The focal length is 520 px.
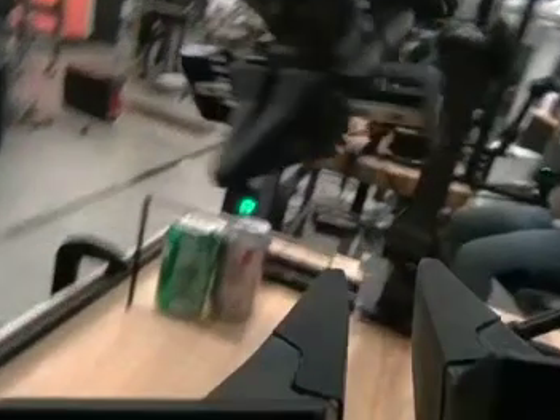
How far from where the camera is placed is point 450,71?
620 millimetres

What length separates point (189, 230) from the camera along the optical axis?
0.631 meters

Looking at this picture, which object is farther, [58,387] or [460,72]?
[460,72]

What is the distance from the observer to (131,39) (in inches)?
214.29

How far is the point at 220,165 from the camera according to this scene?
0.293 meters

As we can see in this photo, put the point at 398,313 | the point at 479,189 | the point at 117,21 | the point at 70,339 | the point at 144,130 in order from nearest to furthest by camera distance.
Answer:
1. the point at 70,339
2. the point at 398,313
3. the point at 479,189
4. the point at 144,130
5. the point at 117,21

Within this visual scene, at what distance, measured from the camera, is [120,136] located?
4.308 m

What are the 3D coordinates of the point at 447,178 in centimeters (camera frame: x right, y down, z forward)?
(22.2, -4.2, 67.5)

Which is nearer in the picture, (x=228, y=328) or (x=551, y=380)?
(x=551, y=380)

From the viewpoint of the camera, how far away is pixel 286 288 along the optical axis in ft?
2.652

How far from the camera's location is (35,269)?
7.432 feet

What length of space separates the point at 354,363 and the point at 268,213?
5.369 ft

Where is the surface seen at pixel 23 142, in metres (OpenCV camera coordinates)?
(-1.803, -0.471, 3.685)

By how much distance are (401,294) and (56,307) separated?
460 millimetres

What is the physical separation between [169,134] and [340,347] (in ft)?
15.553

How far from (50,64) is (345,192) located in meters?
3.835

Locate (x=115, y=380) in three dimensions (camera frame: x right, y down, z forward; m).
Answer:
(-0.149, 0.156, 0.478)

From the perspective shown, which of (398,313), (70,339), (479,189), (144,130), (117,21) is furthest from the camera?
(117,21)

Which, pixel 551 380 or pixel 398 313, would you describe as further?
pixel 398 313

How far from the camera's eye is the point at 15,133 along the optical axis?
12.627 ft

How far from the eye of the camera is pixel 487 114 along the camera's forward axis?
62.2 centimetres

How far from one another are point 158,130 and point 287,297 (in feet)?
13.596

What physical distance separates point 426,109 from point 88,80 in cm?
467.1
